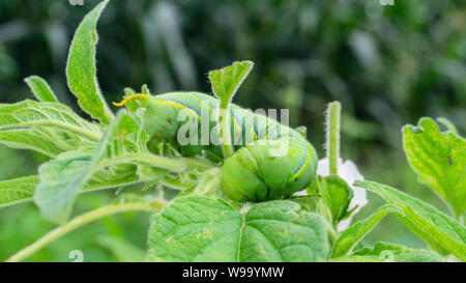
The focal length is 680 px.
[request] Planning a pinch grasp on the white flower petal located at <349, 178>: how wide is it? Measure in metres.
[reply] around 0.019 m
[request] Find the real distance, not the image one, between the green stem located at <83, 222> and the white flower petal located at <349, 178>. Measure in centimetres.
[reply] around 9.0 cm
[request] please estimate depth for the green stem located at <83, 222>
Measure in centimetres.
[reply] around 22.1 cm
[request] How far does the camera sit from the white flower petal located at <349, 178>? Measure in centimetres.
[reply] around 23.1 cm
